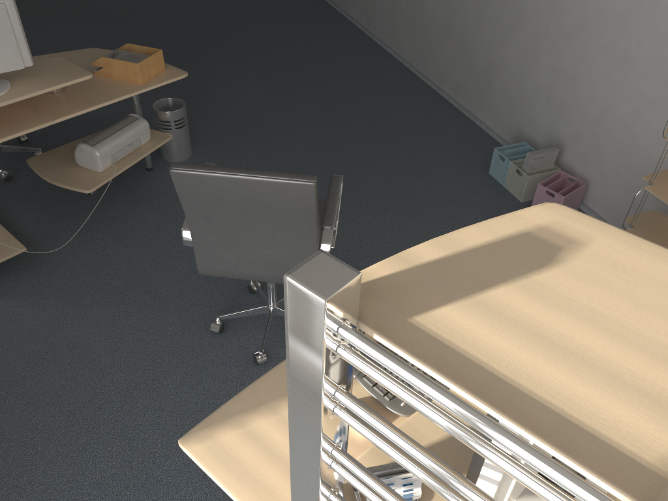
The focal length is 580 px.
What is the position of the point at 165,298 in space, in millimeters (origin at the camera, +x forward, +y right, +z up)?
(2903, -846, -241)

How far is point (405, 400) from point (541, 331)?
0.72 ft

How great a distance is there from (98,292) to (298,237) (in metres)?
1.35

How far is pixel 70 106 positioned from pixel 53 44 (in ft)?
10.3

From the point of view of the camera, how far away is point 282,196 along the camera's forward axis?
192cm

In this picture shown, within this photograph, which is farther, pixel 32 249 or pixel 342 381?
pixel 32 249

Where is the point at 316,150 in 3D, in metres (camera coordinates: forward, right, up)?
(4.08, -0.13, 0.71)

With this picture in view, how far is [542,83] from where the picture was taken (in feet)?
12.3

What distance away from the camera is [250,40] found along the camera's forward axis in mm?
5674

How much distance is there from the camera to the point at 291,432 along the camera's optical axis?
959 mm

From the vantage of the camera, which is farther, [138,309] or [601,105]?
[601,105]

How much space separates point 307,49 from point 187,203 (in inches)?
155

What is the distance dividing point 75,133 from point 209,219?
2.60m

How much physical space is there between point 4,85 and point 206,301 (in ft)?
4.45

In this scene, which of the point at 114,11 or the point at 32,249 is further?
the point at 114,11

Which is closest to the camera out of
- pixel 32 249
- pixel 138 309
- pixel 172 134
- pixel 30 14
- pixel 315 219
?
pixel 315 219

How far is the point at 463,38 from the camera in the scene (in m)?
4.43

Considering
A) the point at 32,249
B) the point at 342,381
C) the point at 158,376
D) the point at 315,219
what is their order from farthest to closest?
1. the point at 32,249
2. the point at 158,376
3. the point at 315,219
4. the point at 342,381

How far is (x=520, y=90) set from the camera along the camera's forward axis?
3.95 meters

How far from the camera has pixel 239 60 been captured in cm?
527

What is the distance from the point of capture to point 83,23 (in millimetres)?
5914

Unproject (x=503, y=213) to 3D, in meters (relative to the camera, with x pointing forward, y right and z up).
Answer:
(3.56, 1.04, 0.23)

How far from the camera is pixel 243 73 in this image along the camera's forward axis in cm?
506
